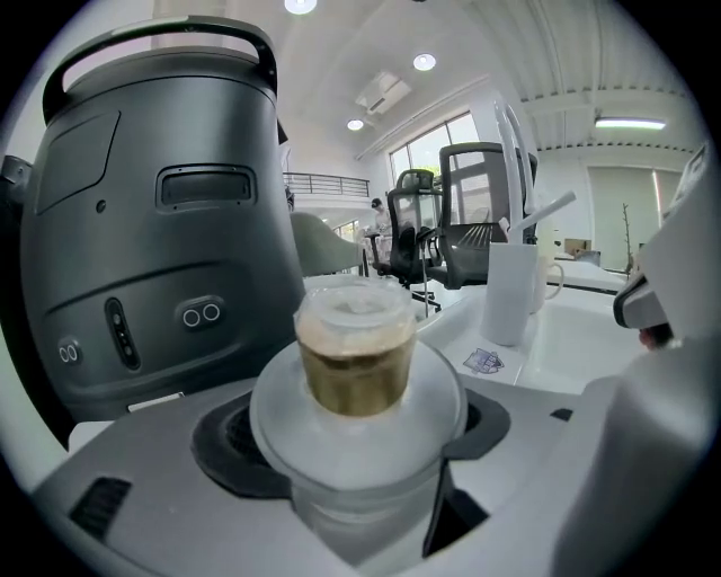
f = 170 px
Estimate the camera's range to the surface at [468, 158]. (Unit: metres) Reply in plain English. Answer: 0.494 metres from the camera.
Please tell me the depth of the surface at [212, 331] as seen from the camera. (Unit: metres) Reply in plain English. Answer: Depth: 0.170 metres.
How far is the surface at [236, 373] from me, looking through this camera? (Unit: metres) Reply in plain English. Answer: About 0.189 metres.
